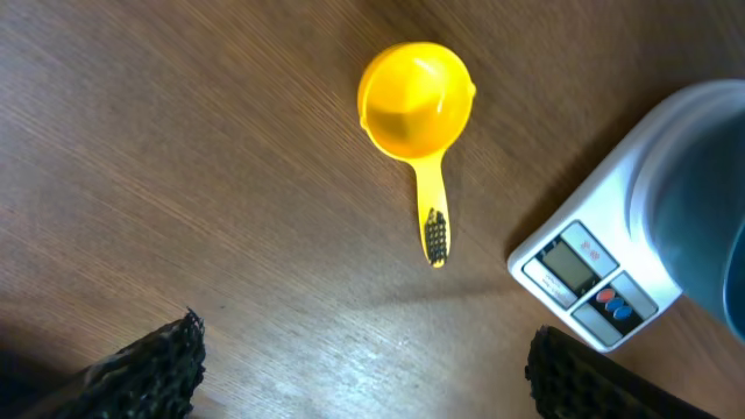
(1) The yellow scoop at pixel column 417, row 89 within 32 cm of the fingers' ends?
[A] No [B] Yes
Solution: B
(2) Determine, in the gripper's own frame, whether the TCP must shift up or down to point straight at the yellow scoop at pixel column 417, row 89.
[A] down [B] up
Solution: B
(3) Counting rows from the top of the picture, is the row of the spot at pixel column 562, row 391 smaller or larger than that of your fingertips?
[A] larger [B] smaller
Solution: A
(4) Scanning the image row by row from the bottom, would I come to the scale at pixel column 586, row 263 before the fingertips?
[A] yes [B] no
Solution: B
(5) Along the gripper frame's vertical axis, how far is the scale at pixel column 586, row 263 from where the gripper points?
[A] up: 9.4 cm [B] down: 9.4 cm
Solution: B
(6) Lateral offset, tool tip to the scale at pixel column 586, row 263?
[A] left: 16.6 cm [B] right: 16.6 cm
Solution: B
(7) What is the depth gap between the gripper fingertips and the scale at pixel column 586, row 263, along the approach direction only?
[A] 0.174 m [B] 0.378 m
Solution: A
